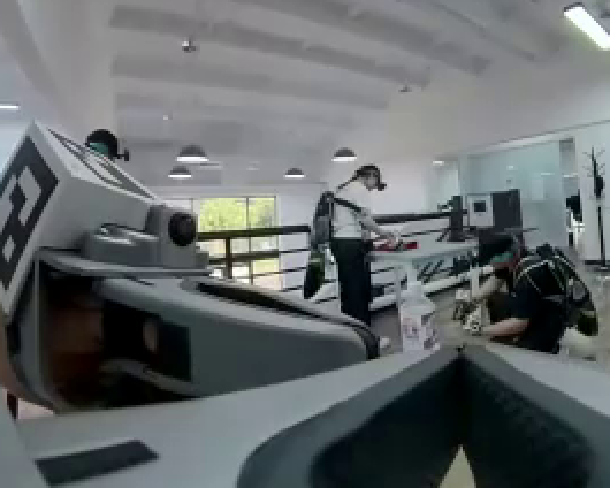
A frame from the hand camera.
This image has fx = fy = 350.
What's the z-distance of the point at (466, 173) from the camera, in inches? 206.8 in
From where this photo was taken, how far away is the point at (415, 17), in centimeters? 369.9 cm
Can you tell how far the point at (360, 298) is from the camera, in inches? 115.4 in
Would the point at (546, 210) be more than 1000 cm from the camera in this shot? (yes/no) no
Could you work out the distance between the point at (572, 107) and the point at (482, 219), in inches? 90.5 in
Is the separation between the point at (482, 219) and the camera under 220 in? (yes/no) yes
